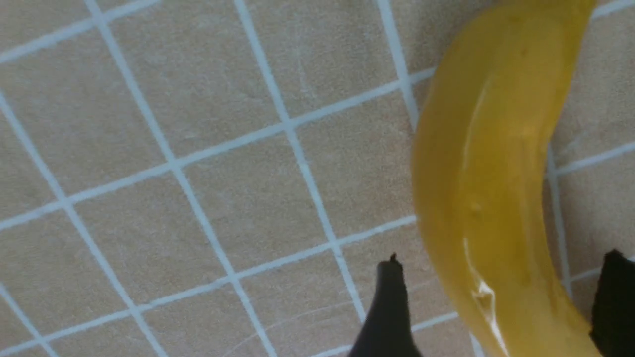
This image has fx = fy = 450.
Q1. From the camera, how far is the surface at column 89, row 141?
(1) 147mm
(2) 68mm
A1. 1

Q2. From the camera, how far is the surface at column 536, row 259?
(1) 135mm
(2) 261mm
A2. 1

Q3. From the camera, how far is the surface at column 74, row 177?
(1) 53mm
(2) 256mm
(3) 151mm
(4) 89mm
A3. 3

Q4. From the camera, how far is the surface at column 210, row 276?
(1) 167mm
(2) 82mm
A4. 1

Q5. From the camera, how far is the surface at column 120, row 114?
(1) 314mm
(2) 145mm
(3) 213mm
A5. 2

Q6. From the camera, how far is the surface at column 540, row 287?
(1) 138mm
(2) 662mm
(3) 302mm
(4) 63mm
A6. 1

